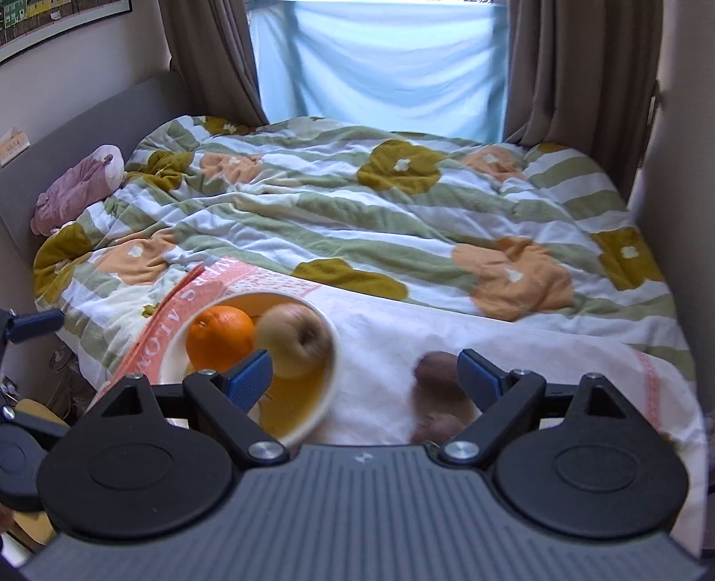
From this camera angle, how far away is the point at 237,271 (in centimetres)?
48.2

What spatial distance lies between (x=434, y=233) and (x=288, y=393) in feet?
1.87

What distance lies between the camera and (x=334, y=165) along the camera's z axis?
1.01 meters

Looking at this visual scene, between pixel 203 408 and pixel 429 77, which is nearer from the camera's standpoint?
pixel 203 408

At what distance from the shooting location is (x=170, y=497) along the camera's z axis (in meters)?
0.04

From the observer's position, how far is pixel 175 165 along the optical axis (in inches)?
39.24

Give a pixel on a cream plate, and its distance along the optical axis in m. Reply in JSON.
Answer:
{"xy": [333, 358], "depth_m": 0.316}

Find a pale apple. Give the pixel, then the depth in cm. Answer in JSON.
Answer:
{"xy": [295, 340], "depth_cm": 29.4}

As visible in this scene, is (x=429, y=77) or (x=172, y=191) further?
(x=429, y=77)

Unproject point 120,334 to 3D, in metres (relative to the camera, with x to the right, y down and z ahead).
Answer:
(-0.542, 0.130, 0.597)

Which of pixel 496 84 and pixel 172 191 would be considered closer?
pixel 172 191

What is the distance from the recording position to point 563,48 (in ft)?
2.42

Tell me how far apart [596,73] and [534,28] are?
269 mm

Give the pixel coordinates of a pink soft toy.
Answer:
[76,188]

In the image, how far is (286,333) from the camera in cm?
29.4

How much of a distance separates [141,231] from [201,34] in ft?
3.35

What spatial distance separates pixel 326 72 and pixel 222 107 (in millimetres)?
538

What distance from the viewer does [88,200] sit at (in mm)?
800

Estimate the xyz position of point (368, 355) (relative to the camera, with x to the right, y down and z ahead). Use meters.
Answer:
(0.008, 0.085, 0.355)

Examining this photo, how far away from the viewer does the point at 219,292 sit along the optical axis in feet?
1.41
